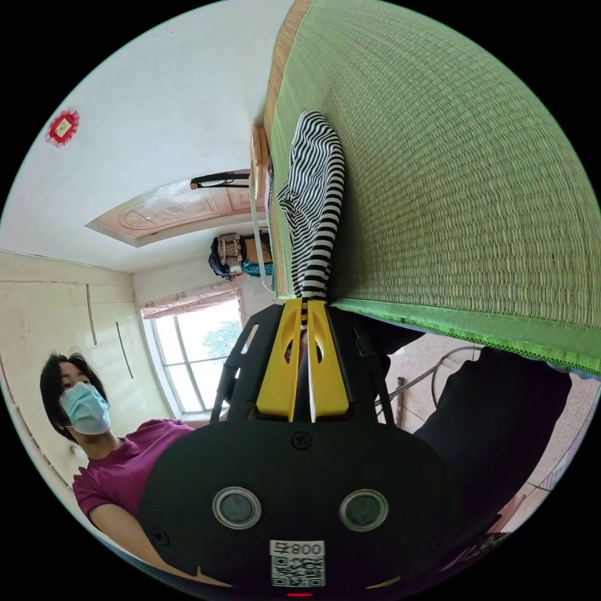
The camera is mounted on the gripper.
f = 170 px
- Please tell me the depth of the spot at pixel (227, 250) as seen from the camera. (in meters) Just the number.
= 2.62
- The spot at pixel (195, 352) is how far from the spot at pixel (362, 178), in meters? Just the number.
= 4.70
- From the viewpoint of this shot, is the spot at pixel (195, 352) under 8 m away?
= yes
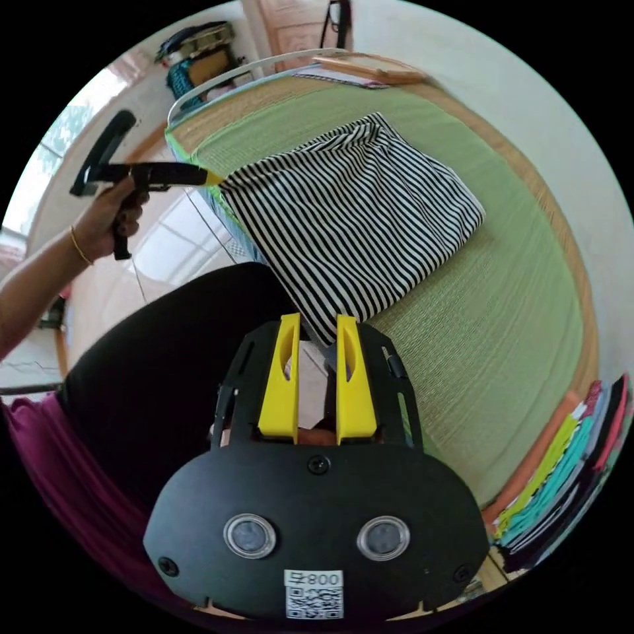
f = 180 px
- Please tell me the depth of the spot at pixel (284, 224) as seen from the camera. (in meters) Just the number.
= 0.28
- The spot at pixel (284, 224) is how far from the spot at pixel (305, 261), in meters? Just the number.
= 0.08
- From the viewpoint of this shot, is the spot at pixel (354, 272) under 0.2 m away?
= no
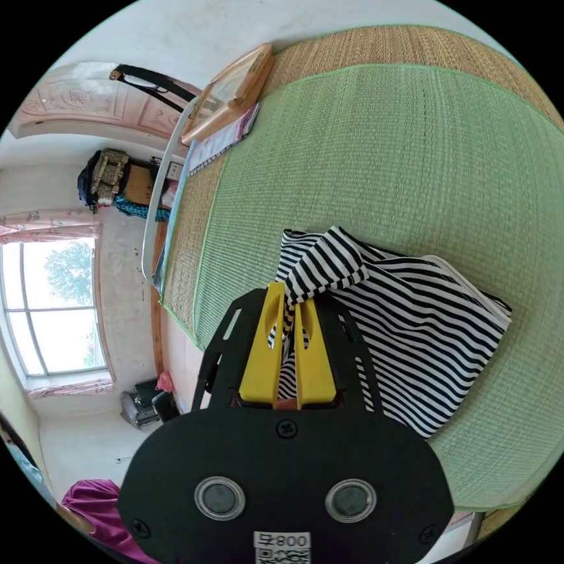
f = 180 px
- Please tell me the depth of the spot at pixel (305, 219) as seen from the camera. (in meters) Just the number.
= 0.32
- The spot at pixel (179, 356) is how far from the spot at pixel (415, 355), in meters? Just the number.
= 3.33
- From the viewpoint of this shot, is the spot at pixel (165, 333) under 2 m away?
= no
